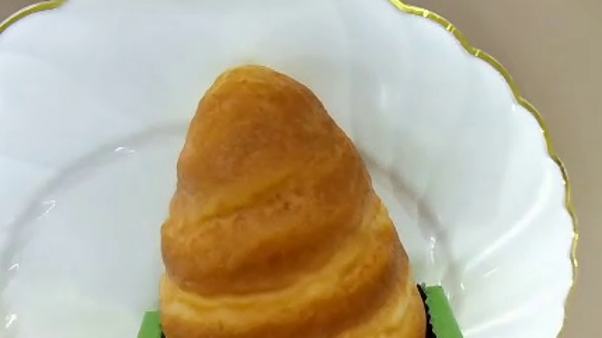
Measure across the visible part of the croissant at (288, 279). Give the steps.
Physical span ≈ 5.9 cm
Endpoints: (162, 279), (411, 279)
Span in the image = 411 - 162 = 249 px
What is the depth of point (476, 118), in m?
0.120
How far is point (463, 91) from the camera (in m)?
0.116
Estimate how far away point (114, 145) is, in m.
0.120
